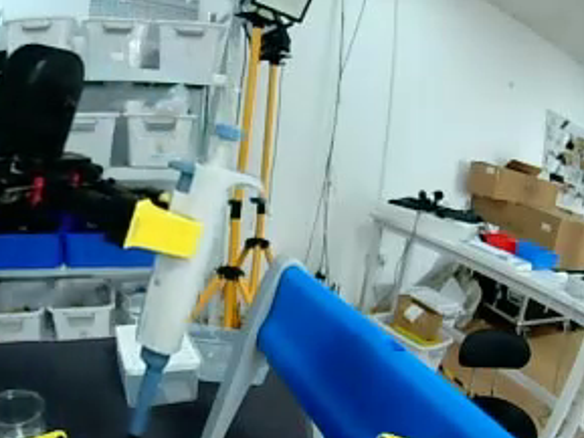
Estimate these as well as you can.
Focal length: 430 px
The camera sees the metal stand at (229, 404) at a depth of 34 cm.
The direct distance between the spot at (552, 212) and the metal stand at (229, 404) works out to 303 cm.
The depth at the spot at (514, 45) is 324 cm.
Comparing how far the spot at (140, 297) and the spot at (31, 267) are from the camera, the farther is the spot at (140, 297).
Between the spot at (391, 5) and the spot at (506, 158), the lens is nearest to the spot at (391, 5).
As the crow flies, the spot at (506, 158) to the spot at (514, 45) is 105 cm.
